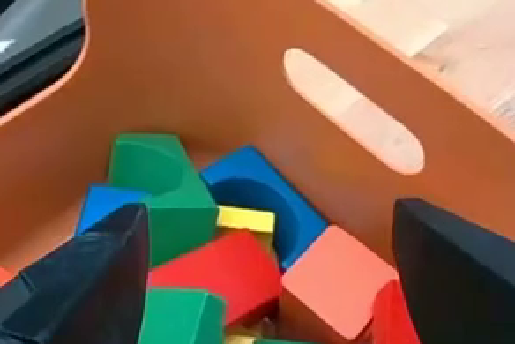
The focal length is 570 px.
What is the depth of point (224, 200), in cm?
24.1
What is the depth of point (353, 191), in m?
0.21
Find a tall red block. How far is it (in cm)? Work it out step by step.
Location: (230, 269)
Endpoints: (199, 249), (237, 323)
Apparent size = √((237 − 199)² + (323 − 249)²) = 83 px
True size ≈ 2.9 cm
Depth = focal length × true size ÷ apparent size = 570 × 2.9 ÷ 83 = 19.9 cm
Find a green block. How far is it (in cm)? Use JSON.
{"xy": [150, 164], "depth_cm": 24.1}
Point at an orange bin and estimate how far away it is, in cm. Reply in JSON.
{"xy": [198, 14], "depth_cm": 21.3}
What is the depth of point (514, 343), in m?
0.07
